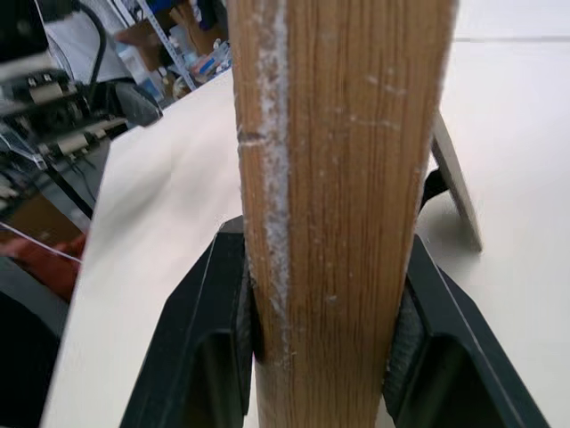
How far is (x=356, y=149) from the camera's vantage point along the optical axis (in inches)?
2.14

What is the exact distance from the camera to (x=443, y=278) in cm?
6.8

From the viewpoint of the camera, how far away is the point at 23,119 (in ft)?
0.722

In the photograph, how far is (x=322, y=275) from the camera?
0.191ft

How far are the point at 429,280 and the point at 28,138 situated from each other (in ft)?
0.836

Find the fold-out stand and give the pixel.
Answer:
(454, 191)

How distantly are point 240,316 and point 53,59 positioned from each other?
0.776 feet

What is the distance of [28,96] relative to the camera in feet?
0.719

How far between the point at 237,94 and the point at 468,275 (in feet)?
0.431

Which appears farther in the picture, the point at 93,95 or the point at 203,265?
the point at 93,95

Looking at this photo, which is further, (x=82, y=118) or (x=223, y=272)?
(x=82, y=118)

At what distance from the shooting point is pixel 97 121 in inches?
9.28

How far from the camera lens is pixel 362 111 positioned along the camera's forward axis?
54mm

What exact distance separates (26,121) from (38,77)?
0.029 meters

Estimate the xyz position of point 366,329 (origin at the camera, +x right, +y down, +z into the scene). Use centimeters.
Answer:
(1.5, 2.1, 6.3)

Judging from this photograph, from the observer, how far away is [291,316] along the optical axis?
6.1 centimetres

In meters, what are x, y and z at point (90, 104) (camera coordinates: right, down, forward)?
(-0.127, -0.073, 0.232)

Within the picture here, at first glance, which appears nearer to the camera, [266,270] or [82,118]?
[266,270]
